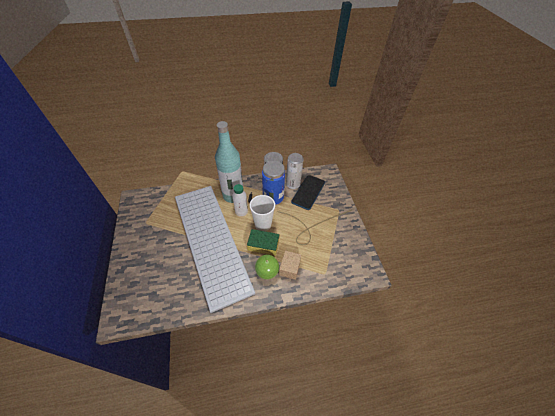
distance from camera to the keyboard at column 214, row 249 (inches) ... 34.5
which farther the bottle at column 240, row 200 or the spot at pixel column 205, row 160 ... spot at pixel column 205, row 160
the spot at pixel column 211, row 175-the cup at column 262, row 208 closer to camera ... cup at column 262, row 208
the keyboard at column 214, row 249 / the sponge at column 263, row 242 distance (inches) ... 6.0
